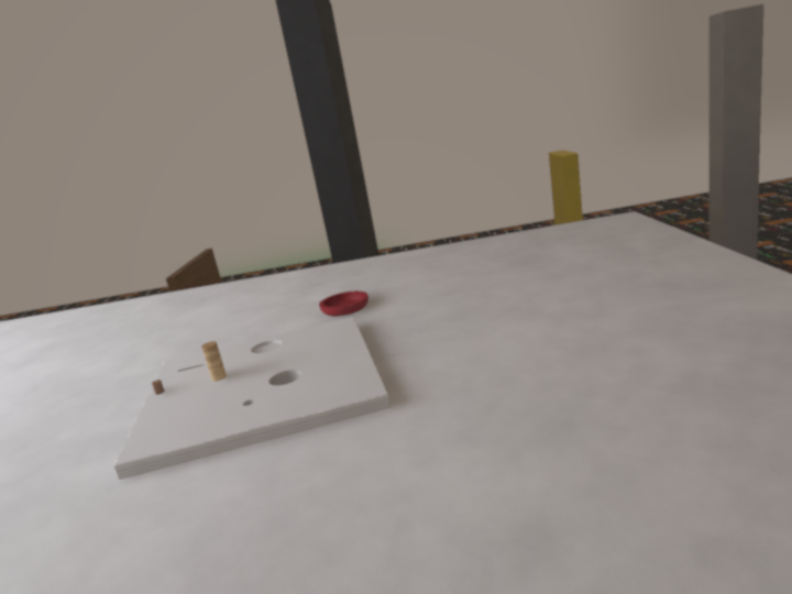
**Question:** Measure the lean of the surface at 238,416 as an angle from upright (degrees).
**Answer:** 90°.

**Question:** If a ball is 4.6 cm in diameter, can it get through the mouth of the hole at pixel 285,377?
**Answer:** No.

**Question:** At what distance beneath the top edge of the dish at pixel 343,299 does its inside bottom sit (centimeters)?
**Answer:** 0.8 cm.

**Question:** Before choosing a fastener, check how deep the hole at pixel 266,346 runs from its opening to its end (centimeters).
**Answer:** 0.4 cm.

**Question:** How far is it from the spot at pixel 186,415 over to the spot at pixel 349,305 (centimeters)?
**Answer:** 20.9 cm.

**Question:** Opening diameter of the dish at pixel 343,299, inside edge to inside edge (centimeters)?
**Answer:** 4.3 cm.

